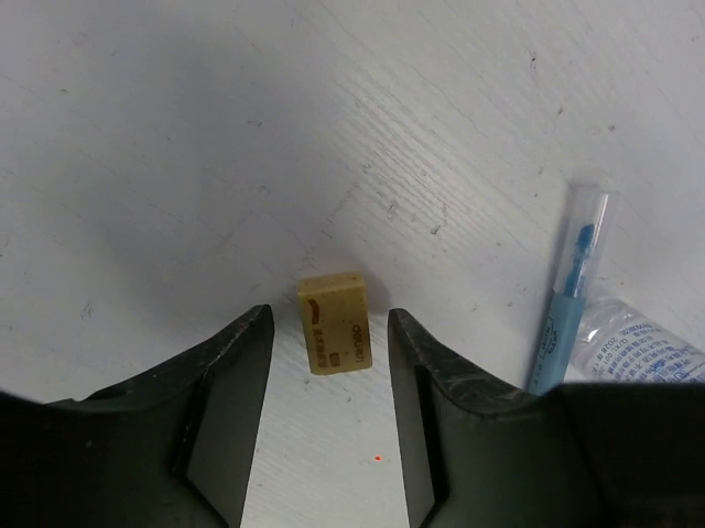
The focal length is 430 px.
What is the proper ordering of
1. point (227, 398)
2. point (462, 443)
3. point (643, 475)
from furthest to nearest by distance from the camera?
1. point (227, 398)
2. point (462, 443)
3. point (643, 475)

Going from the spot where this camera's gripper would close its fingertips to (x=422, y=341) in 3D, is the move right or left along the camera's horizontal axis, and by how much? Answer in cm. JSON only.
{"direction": "right", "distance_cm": 2.5}

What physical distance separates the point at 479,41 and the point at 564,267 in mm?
83

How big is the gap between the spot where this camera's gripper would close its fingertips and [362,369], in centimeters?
2.2

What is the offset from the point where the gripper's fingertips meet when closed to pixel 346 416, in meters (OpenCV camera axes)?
(0.006, 0.042, 0.023)

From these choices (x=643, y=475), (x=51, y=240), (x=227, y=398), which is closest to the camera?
(x=643, y=475)

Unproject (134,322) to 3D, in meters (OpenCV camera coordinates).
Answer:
(-0.072, 0.019, 0.148)

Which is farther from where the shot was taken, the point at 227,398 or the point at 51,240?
the point at 51,240

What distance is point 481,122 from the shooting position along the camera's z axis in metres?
0.14

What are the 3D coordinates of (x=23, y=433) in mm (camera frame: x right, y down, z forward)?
(-31, 16, 41)

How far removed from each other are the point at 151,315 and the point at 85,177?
49 millimetres

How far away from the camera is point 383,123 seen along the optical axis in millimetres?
134

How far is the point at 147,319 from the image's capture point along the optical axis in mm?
148

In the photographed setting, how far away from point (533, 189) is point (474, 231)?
0.02m

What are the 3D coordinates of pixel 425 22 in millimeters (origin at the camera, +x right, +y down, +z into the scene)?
(24, -72, 125)

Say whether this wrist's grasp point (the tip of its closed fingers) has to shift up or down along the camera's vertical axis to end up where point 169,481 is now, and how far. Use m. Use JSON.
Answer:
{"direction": "down", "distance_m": 0.017}

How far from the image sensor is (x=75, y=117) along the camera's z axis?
12.3cm

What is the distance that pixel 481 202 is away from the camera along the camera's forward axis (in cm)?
14.7

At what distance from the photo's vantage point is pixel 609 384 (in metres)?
0.03

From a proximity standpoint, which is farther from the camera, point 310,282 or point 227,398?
point 310,282

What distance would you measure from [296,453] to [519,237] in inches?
4.78

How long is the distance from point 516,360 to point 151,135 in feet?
0.50

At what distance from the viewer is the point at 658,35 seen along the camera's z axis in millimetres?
134

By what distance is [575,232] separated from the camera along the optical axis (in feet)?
0.49

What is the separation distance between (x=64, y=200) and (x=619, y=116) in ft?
0.59

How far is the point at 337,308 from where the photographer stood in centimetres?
14.1

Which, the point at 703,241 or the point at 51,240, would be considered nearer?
the point at 51,240
